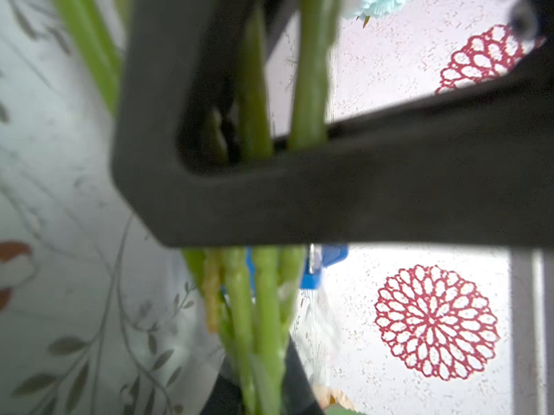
1. Depth comparison between the surface at [70, 107] and the surface at [353, 100]: which is farther? Format: JSON
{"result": "surface at [353, 100]"}
2. what depth is the surface at [463, 40] at
Use cm. Format: JSON
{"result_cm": 41.6}
3. Depth reading at the surface at [340, 93] in cm? Format: JSON
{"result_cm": 47.8}
4. Which is farther out, the surface at [205, 377] or the surface at [449, 384]? Format: JSON
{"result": "surface at [449, 384]"}
5. Give the depth of the surface at [504, 334] relative to the camera. Use cm. Format: JSON
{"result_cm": 37.9}
